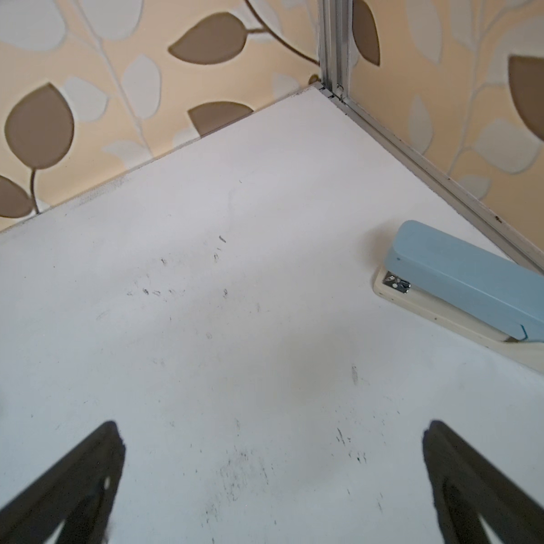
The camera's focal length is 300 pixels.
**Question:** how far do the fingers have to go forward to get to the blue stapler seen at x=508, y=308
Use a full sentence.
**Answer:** Along the gripper's pointing direction, the blue stapler seen at x=508, y=308 lies ahead of the fingertips by 10.7cm.

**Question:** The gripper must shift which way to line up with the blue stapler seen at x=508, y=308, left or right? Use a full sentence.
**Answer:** To line up with the blue stapler seen at x=508, y=308, the gripper must shift right.

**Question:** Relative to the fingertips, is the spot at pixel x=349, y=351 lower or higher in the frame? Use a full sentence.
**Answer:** The spot at pixel x=349, y=351 is higher in the frame.

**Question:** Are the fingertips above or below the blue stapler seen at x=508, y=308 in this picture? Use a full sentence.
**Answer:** The fingertips appear below the blue stapler seen at x=508, y=308 in the picture.

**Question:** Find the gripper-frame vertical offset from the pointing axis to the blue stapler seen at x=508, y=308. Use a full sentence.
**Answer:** The up/down offset of the blue stapler seen at x=508, y=308 from the tool axis, in the end effector's frame, is 2.5cm down.

